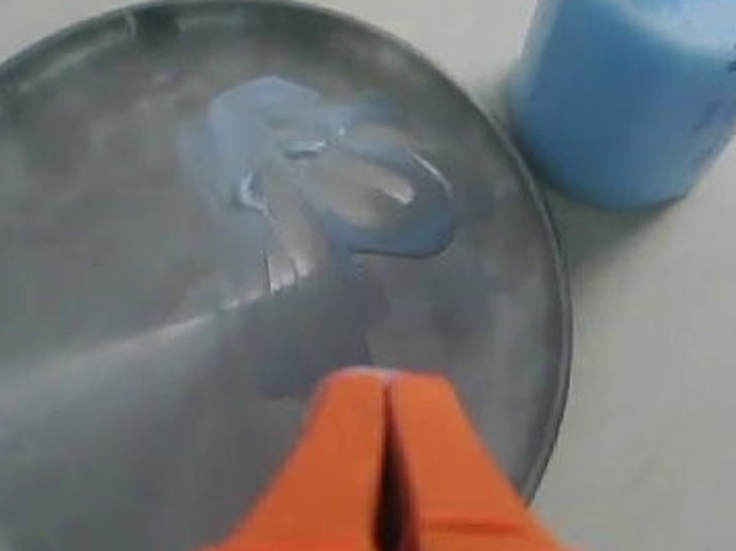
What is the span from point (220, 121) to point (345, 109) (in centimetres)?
5.0

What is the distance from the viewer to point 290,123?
0.398 m

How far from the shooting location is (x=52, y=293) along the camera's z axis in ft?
1.237

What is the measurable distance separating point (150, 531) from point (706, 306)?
0.712ft

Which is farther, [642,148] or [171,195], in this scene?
[171,195]

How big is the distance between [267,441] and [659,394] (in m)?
0.143

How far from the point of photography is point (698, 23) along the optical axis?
273 mm

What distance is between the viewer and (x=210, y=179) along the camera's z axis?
391 millimetres

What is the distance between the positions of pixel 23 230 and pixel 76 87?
0.060 m

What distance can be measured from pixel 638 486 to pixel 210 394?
0.509 feet

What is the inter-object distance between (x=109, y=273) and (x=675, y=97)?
0.212 metres

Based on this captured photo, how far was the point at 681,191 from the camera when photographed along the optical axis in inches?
15.25

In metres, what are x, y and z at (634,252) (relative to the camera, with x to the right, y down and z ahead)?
(0.103, -0.009, 0.390)

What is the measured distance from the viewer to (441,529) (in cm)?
8.6

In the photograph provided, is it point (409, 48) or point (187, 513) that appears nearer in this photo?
point (187, 513)

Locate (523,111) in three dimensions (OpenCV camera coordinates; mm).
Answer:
(60, -64, 387)

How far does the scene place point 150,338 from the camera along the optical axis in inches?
14.68

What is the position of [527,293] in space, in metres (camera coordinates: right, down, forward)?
(0.060, 0.007, 0.380)

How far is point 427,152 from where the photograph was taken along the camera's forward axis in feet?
1.298

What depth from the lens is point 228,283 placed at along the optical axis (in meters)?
0.380
